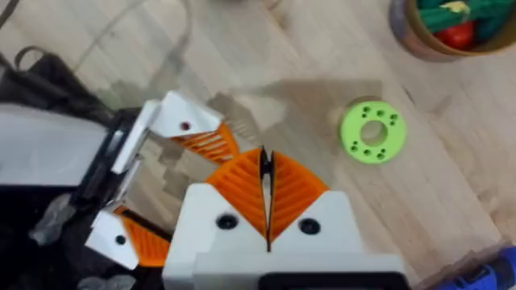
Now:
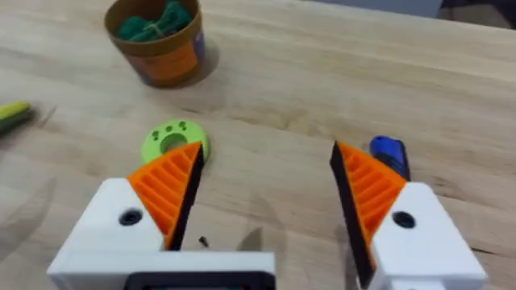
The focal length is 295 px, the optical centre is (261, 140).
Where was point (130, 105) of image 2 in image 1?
hidden
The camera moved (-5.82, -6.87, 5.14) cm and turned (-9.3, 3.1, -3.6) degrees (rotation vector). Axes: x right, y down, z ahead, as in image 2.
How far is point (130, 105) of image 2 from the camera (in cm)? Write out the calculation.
Match in image 1: hidden, so can't triangulate
Depth by eye ≈ 37.2 cm
